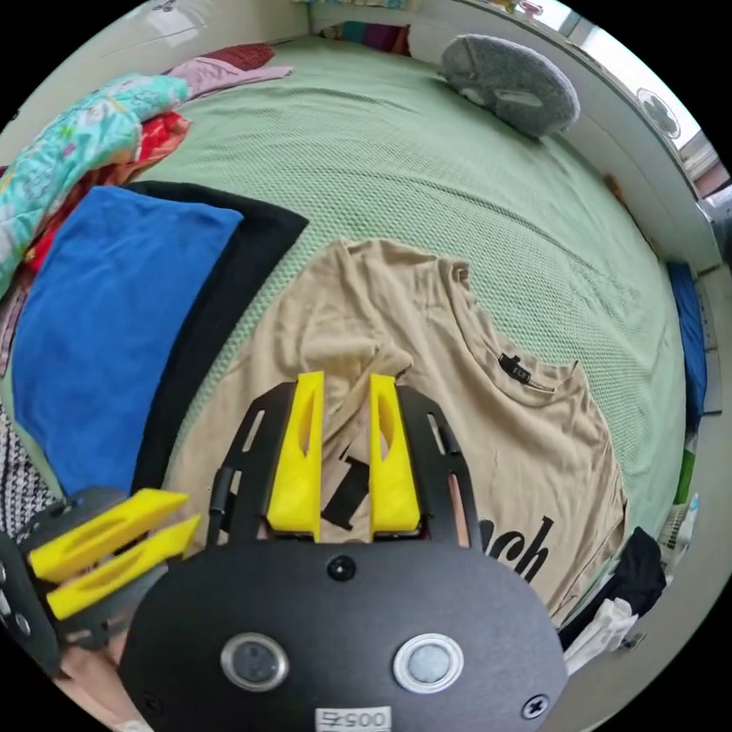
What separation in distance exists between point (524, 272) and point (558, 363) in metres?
0.108

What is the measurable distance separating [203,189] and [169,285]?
4.33 inches

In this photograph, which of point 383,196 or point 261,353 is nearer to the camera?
point 261,353

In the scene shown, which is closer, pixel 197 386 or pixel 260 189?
pixel 197 386

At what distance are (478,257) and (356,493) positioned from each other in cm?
25.3

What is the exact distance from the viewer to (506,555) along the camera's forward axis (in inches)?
6.81

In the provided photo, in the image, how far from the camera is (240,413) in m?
0.168

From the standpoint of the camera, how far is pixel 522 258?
0.240 meters

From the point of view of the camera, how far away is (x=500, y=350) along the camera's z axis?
0.205m

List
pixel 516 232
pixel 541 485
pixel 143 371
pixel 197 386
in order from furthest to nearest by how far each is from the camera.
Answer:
pixel 516 232, pixel 541 485, pixel 197 386, pixel 143 371

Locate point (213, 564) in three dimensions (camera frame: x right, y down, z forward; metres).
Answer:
(-0.035, 0.045, 0.036)

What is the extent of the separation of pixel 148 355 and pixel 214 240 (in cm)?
9.7

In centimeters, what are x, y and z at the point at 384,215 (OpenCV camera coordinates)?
(2.0, -15.0, 21.6)

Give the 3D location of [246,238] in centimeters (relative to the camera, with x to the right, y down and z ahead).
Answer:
(-9.3, -10.3, 16.2)

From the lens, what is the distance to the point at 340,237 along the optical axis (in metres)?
0.204

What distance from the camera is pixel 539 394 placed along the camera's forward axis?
206mm

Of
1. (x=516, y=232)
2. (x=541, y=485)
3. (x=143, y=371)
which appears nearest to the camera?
(x=143, y=371)

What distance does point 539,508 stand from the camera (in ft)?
0.613

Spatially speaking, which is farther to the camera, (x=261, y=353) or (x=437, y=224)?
(x=437, y=224)

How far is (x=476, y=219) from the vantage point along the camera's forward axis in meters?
0.240

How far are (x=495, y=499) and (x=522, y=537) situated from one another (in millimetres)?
67

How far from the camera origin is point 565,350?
0.221 meters

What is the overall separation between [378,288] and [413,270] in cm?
3.8
